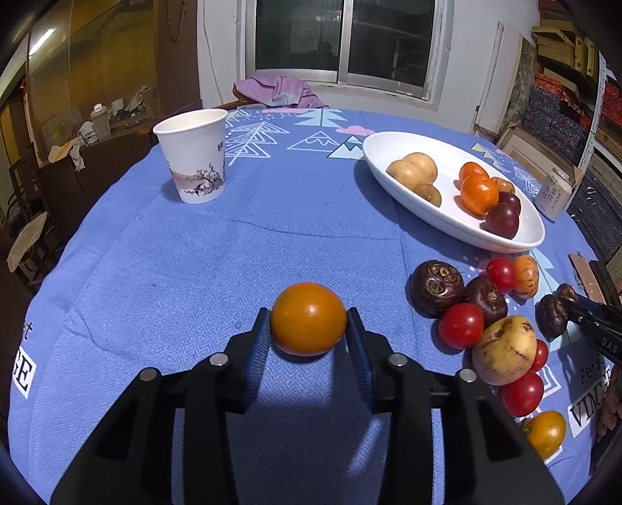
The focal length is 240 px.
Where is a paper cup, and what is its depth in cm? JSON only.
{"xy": [194, 155], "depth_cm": 18.1}
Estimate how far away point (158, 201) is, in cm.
21.7
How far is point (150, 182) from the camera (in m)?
0.242
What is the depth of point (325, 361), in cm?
12.4
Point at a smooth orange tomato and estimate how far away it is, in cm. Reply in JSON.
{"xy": [307, 318], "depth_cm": 10.4}
